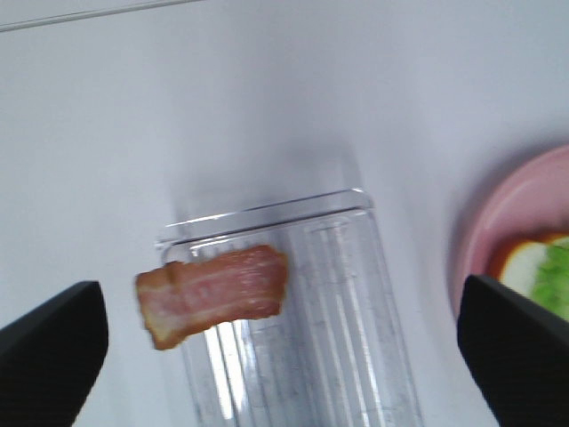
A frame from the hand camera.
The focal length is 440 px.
[INFO] tool tip to the slice at <184, 298> along axis (mm): 129
[INFO] tool tip to the plate at <528, 204> (mm): 265
[INFO] the slice at <184, 298> left-right relation to gripper: left
